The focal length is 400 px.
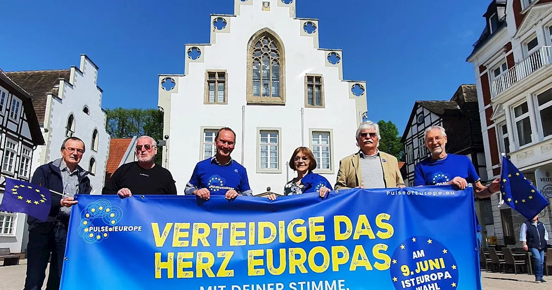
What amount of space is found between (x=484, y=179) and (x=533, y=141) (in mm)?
5157

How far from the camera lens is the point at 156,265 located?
12.5 feet

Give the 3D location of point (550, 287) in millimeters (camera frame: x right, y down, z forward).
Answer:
(5906, 3071, 8664)

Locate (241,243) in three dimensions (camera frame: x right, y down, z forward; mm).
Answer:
(-335, 964, 3934)

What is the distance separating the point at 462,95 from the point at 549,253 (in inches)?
609

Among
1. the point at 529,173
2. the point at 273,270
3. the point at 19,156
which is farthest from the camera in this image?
the point at 19,156

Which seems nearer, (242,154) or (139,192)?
(139,192)

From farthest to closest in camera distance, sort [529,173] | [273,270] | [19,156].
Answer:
[19,156], [529,173], [273,270]

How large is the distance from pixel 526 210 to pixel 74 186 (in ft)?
15.5

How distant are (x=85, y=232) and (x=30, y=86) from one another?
24.4 metres

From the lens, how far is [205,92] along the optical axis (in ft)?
57.1

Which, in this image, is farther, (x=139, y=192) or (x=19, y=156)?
(x=19, y=156)

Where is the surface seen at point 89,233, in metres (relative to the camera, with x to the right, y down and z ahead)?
(-1.82, 0.87, 3.93)

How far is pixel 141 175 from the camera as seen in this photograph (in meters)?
4.39

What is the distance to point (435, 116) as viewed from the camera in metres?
24.3

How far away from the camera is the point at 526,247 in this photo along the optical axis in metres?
9.98

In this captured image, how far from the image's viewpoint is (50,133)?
21.2m

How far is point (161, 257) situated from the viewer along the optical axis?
3.85 metres

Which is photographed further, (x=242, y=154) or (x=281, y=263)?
(x=242, y=154)

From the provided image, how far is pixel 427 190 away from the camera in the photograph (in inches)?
163

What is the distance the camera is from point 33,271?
395 centimetres

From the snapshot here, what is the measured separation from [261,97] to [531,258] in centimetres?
1143

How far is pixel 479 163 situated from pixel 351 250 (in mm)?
19163
